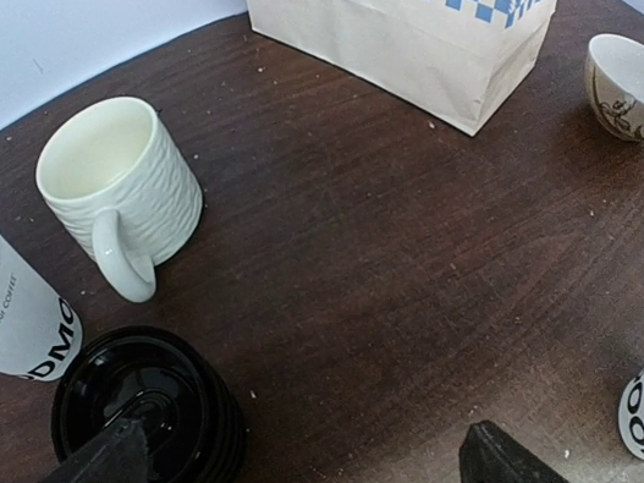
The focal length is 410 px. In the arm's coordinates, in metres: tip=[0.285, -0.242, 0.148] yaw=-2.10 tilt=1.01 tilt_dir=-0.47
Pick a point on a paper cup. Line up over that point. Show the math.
Paper cup: at (16, 328)
Going straight down, the gripper lands at: (326, 463)
Offset right in the picture: about -0.166 m
Offset up in the picture: about 0.052 m
Picture right, in the arm's axes = (cos(yaw), sin(yaw)) = (cos(-2.10), sin(-2.10)) = (-0.505, -0.863)
Picture up, in the arm's axes = (-sin(yaw), cos(yaw)) = (0.863, -0.505)
Move = offset right * picture right + offset up * picture up = -0.166 * (-0.505, -0.863) + 0.052 * (0.863, -0.505) = (0.129, 0.117) m
Goal = tip + move = (0.285, -0.242) + (0.129, 0.117) = (0.414, -0.125) m
Distance to move = sqrt(0.129^2 + 0.117^2) = 0.174 m
Already lined up (within 0.02 m)? 0.174 >= 0.02, so no
